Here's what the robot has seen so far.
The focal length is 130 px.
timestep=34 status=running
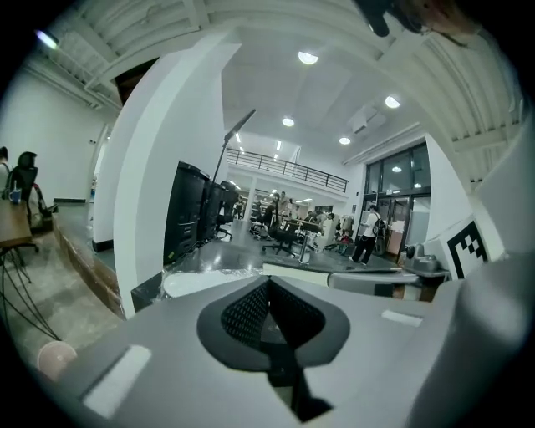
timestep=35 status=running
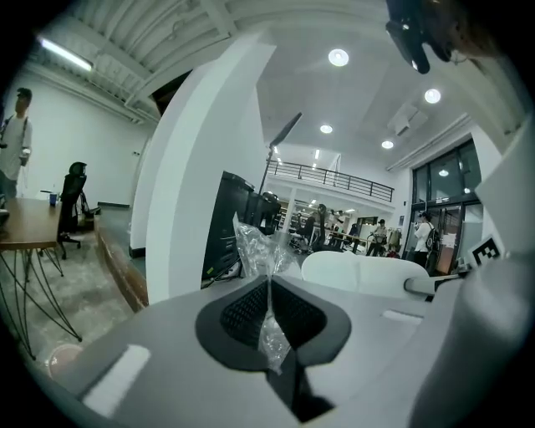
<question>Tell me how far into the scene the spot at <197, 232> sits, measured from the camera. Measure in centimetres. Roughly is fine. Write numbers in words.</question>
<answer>fifty-six centimetres</answer>
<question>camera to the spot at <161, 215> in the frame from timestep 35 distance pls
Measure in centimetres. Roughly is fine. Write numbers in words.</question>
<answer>forty-three centimetres</answer>
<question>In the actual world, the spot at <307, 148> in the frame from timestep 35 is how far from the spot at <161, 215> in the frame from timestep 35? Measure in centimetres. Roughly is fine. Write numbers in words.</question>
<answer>six hundred seventy-six centimetres</answer>
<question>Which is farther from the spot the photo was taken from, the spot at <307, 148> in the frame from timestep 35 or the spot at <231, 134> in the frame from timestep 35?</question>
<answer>the spot at <307, 148> in the frame from timestep 35</answer>
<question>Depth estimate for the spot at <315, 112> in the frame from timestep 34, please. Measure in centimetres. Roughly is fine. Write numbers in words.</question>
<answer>four hundred twenty-one centimetres</answer>
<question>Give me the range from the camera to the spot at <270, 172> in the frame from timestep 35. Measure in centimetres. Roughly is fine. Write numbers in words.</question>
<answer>six hundred thirty-eight centimetres</answer>
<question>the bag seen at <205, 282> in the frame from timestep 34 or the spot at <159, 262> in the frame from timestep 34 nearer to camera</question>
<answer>the bag seen at <205, 282> in the frame from timestep 34</answer>
